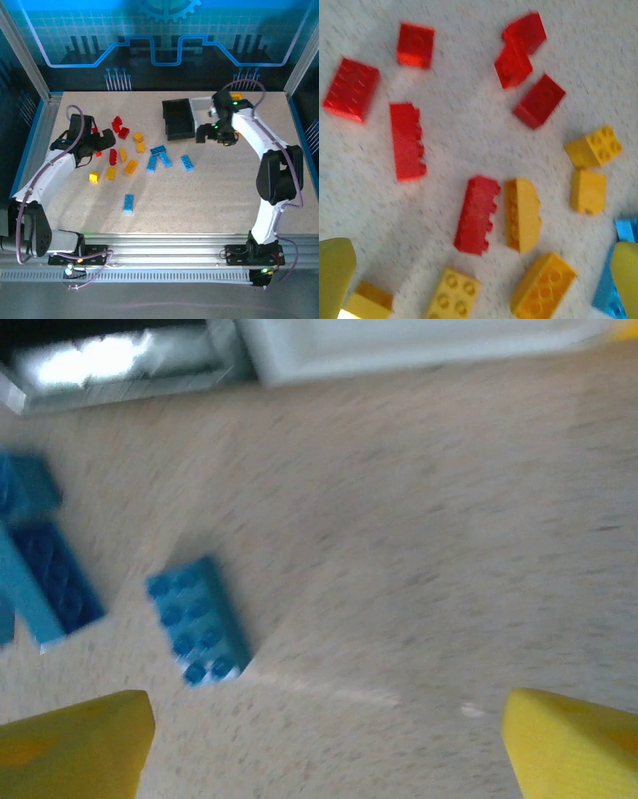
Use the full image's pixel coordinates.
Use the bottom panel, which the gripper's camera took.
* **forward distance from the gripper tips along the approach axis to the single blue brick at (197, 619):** 93 mm
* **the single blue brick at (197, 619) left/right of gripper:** left
